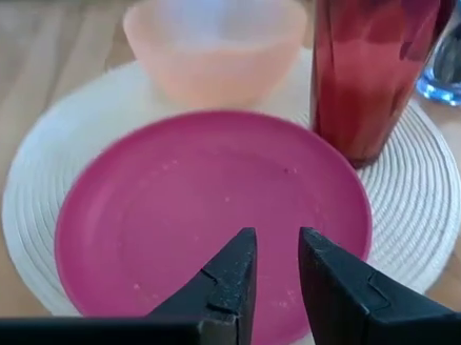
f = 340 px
The big round white placemat @ 412,180 lands on which side, right or left, if the image is flipped top-to-bottom? right
Taking x to grow rightward, would the offset dx = x_object - x_centre for the big round white placemat @ 412,180 be positive or negative? positive
